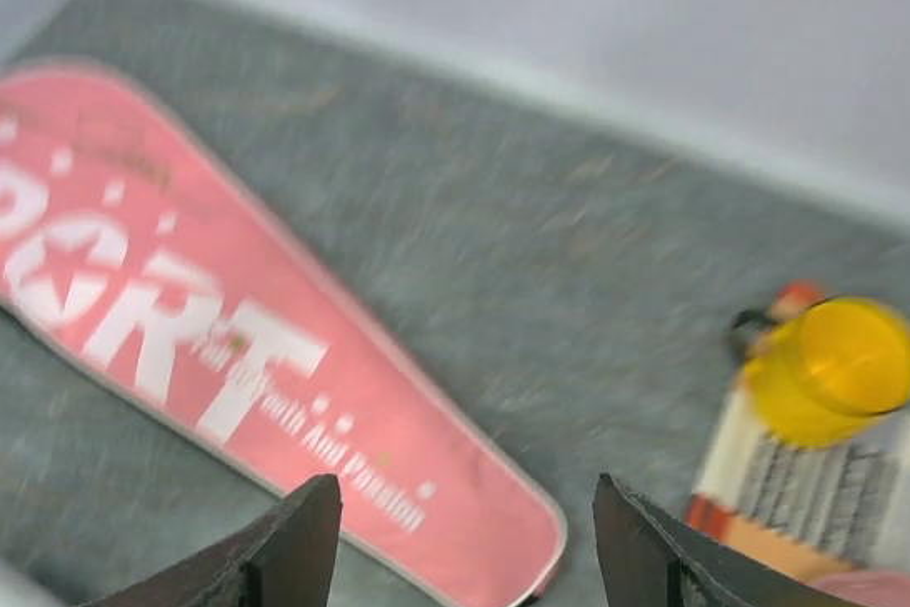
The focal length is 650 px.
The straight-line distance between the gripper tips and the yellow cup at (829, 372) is 39cm.
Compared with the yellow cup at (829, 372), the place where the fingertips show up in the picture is lower.
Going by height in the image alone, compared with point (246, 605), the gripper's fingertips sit higher.
